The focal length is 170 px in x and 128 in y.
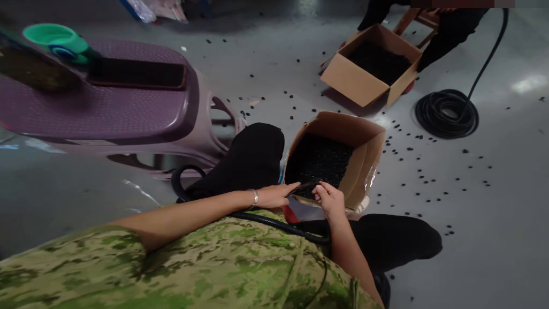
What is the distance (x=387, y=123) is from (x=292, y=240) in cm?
105.8

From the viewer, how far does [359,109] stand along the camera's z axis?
0.98 metres

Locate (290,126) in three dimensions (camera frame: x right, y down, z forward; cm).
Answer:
(9.2, -19.3, 92.3)

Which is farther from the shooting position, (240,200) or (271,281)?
(240,200)

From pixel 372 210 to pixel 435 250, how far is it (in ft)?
1.61

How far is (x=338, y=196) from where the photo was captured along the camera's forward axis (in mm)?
381

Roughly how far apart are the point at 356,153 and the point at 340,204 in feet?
1.55

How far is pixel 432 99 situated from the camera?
36.58 inches

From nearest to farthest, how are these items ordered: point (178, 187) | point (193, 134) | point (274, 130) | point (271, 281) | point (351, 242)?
point (271, 281) < point (351, 242) < point (178, 187) < point (193, 134) < point (274, 130)

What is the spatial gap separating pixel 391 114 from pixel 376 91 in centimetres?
28.7

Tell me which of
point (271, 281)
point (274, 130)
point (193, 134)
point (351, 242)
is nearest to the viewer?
point (271, 281)

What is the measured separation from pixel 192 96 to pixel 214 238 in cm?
40.2

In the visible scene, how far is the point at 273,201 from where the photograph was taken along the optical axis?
1.139ft

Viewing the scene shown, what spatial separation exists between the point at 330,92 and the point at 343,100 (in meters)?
0.10

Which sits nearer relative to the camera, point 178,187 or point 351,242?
point 351,242

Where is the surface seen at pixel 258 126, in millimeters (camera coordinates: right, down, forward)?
(-38, -102, 510)

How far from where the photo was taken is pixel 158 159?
3.013 feet

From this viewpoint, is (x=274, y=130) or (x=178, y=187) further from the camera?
(x=274, y=130)

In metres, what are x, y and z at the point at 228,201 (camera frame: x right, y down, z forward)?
(-0.079, 0.113, 0.321)

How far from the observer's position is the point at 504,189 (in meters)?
0.87

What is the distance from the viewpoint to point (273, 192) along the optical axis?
36.4 centimetres

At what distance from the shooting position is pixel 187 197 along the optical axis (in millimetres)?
393

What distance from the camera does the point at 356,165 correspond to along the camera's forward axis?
0.70 meters
